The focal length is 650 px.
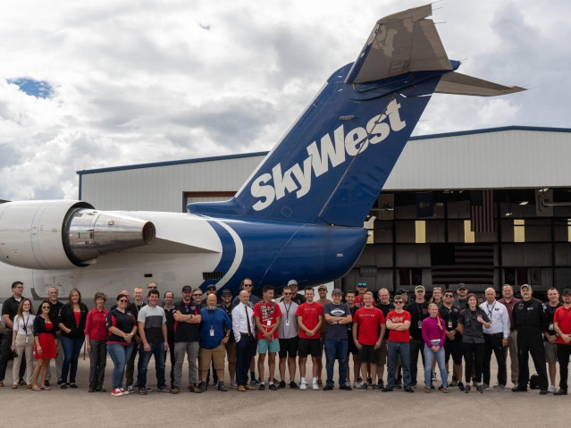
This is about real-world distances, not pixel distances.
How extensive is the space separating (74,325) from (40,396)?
4.30ft

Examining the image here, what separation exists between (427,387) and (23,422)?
5846 mm

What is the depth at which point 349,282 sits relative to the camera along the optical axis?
142 ft

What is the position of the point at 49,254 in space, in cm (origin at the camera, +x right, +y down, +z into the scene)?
(-413, 70, 1135)

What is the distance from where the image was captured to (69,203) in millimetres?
11581

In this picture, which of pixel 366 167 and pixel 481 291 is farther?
pixel 481 291

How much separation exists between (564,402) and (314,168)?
5347mm

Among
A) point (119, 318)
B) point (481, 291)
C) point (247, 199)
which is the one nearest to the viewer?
point (119, 318)

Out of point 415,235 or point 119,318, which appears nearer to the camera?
point 119,318

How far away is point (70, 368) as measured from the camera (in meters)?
11.2

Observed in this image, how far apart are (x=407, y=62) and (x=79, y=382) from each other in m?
7.66

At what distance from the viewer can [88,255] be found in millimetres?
11357

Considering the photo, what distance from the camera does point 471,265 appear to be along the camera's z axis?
40884mm

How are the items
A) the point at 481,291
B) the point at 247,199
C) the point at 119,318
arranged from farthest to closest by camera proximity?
the point at 481,291
the point at 247,199
the point at 119,318

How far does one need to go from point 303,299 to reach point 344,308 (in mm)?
2552

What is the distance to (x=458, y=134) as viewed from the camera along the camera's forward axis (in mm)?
25878

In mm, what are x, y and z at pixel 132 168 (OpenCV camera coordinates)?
(-6358, -1896, 27074)

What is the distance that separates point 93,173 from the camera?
27.3m

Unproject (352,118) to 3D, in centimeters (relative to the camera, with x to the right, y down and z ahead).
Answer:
(117, -167, 1147)

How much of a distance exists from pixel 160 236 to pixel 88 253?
1.28 meters

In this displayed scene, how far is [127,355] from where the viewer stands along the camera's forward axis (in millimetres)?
9954

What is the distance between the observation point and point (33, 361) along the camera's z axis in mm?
10458
